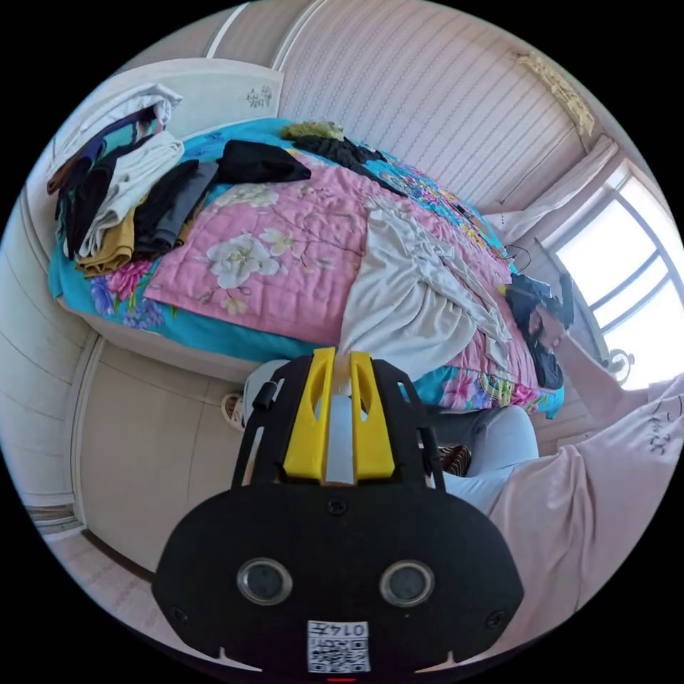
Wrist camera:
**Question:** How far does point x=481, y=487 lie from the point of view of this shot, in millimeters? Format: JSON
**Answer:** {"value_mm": 288}

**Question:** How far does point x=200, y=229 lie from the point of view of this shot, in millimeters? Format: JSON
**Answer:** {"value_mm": 358}

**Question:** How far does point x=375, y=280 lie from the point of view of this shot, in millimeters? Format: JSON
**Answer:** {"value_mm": 496}

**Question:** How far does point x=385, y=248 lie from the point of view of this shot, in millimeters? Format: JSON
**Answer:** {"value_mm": 574}

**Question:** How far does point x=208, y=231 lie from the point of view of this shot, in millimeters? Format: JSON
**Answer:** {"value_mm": 365}

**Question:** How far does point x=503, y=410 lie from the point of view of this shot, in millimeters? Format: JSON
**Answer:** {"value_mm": 626}

